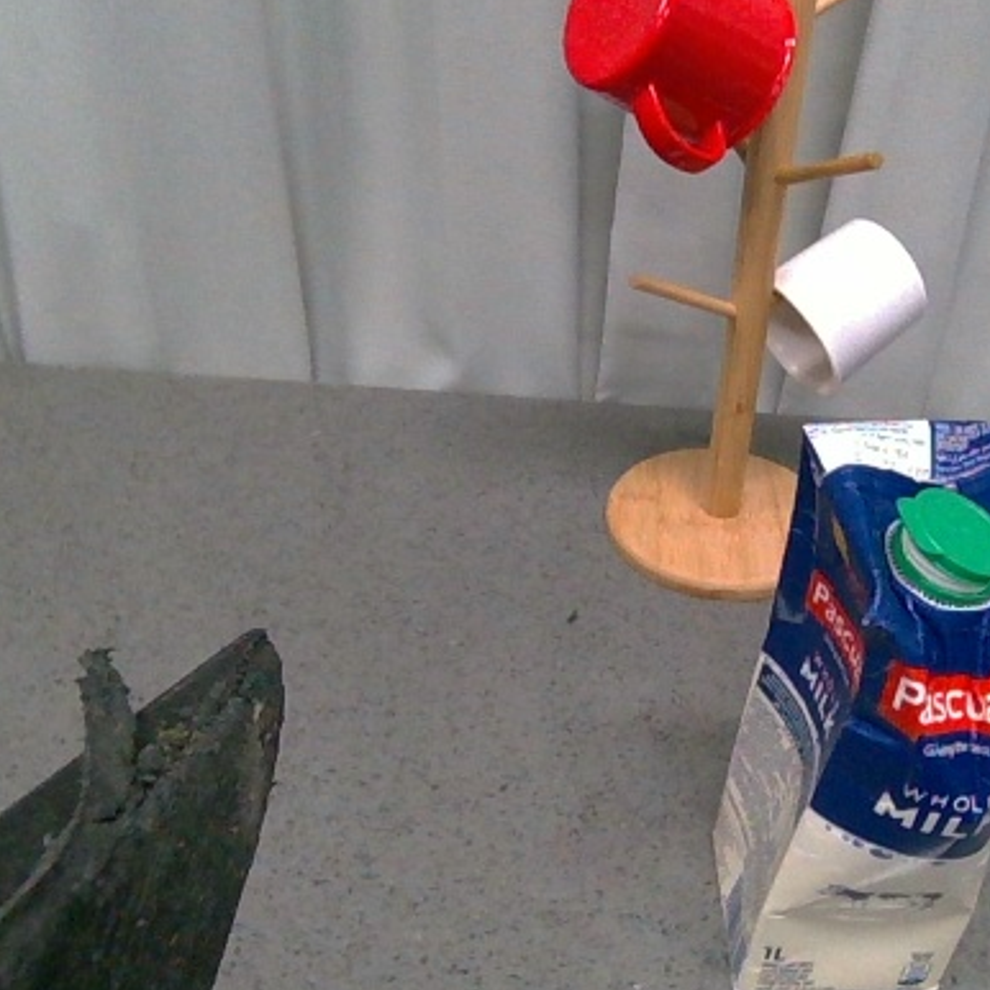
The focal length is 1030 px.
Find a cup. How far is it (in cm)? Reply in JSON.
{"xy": [850, 293], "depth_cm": 50.8}
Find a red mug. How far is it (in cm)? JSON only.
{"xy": [686, 42], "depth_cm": 39.0}
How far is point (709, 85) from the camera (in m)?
0.406
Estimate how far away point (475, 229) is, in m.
0.646
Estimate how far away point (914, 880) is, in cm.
30.7
